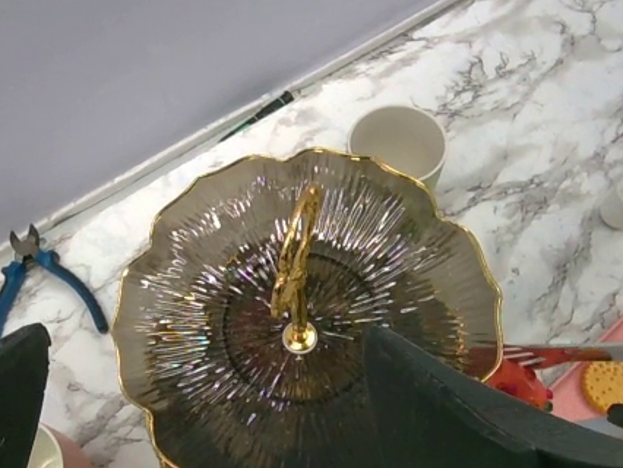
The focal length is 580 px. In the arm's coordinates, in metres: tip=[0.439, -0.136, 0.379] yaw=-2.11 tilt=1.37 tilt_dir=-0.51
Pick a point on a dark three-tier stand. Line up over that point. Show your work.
Dark three-tier stand: pixel (196, 347)
Going straight down, the gripper lands at: (250, 436)
Gap right in the picture ≈ -0.025 m
Gap up in the picture ≈ 0.042 m
Picture right, in the arm's axes = (cos(yaw), sin(yaw)) = (cos(-2.11), sin(-2.11)) = (-0.513, -0.858)
Picture up, in the arm's axes = (-sin(yaw), cos(yaw)) = (0.858, -0.513)
Move = gap right · picture right + gap up · picture up = -0.025 · (-0.513, -0.858) + 0.042 · (0.858, -0.513) = (0.049, 0.000) m
Target = tip + move = (0.439, -0.136) + (0.049, 0.000) = (0.488, -0.136) m
Distance to move = √(0.049² + 0.000²) = 0.049 m
Lined up before the move (within 0.02 m)? 0.049 ≥ 0.02, so no
